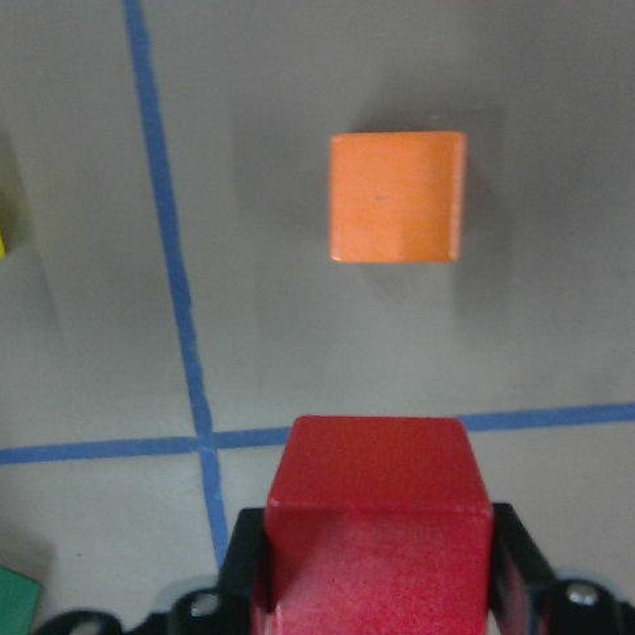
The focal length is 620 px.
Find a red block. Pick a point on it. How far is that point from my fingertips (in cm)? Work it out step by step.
Where the fingertips would meet: pixel (373, 539), depth: about 16.0 cm
Red block: pixel (380, 521), depth: about 13.1 cm
Forward = object depth - fingertip depth = 13.1 - 16.0 = -2.9 cm
Right of the fingertips: about -0.1 cm
Down from the fingertips: about -1.4 cm
Distance = sqrt(forward^2 + right^2 + down^2) = sqrt((-2.9)^2 + (-0.1)^2 + (-1.4)^2) = 3.2 cm
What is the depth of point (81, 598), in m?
0.360
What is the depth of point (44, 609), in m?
0.364
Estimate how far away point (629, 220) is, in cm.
27.2
